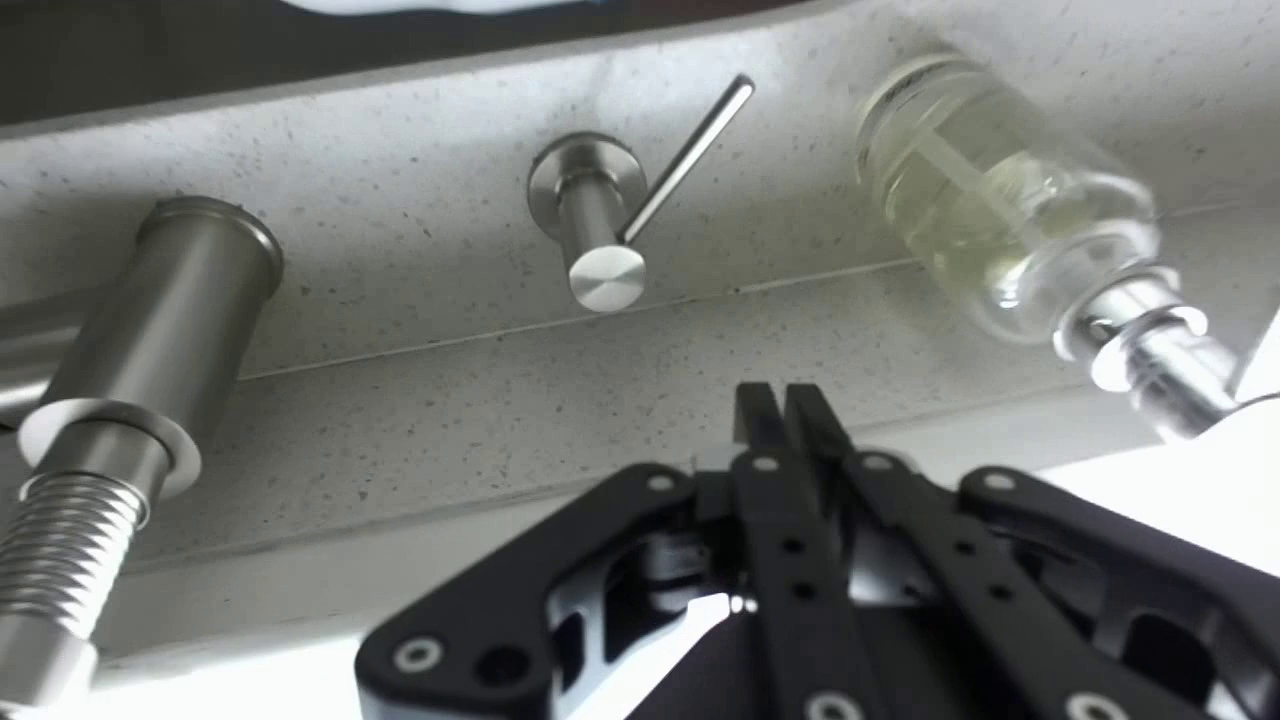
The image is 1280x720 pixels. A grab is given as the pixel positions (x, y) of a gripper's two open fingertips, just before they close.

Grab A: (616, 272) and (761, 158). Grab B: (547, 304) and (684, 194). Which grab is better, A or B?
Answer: B

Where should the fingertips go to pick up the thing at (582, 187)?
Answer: [[501, 227], [707, 179]]

